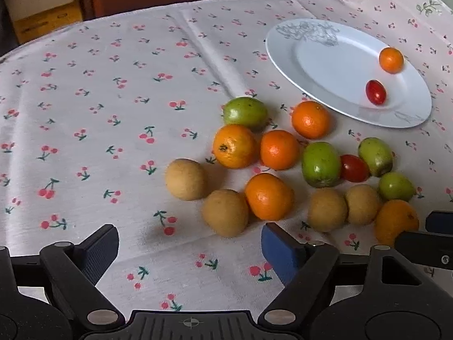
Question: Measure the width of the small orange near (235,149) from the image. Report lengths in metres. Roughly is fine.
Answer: 0.03 m

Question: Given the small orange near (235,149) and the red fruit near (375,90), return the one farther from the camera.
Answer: the red fruit

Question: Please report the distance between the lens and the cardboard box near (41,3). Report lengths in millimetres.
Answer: 416 mm

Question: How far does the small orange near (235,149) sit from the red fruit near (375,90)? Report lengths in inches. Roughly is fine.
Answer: 7 in

